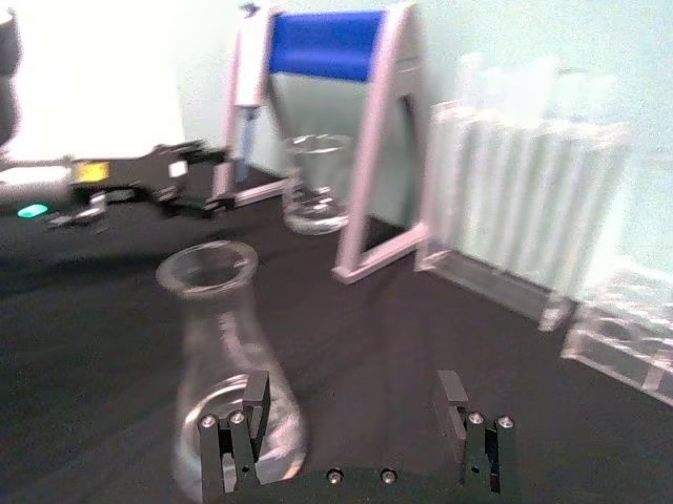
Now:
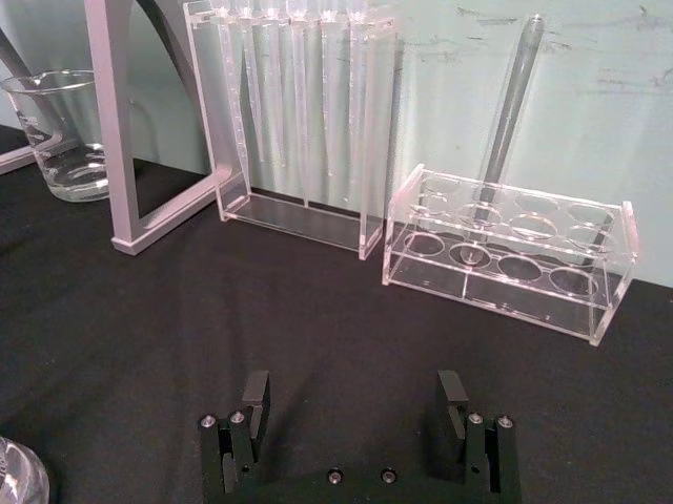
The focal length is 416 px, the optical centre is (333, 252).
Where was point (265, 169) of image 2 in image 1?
[463, 233]
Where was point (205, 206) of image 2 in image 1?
[405, 255]
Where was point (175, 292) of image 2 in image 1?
[382, 320]
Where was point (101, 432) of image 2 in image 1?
[331, 408]
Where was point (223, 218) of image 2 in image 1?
[421, 268]
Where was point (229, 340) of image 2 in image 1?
[425, 369]
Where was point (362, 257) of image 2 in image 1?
[546, 328]
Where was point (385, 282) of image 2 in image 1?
[564, 356]
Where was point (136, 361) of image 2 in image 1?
[354, 365]
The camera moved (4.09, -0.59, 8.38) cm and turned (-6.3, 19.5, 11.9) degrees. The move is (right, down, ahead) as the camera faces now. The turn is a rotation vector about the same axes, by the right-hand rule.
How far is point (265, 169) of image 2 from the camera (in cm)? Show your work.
In image 1: (463, 233)
Lens distortion: small
Corrected for the turn = (463, 233) rotated by (6.3, -19.5, -11.9) degrees = (308, 177)
Disparity in x = 308 - 265 = 43 px
Pixels from centre = 308 - 333 = -25 px
Depth = (focal length · move right - pixels from centre · move ahead) / disparity = (416 · 4.09 - (-25) · 8.38) / 43 = (1701.44 - (-209.5)) / 43 = 1910.94 / 43 = 44.4 cm
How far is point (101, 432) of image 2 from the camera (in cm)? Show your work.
In image 1: (331, 408)
Lens distortion: small
Corrected for the turn = (331, 408) rotated by (6.3, -19.5, -11.9) degrees = (216, 376)
Disparity in x = 216 - 101 = 115 px
Pixels from centre = 216 - 333 = -117 px
Depth = (focal length · move right - pixels from centre · move ahead) / disparity = (416 · 4.09 - (-117) · 8.38) / 115 = (1701.44 - (-980.46)) / 115 = 2681.9 / 115 = 23.3 cm
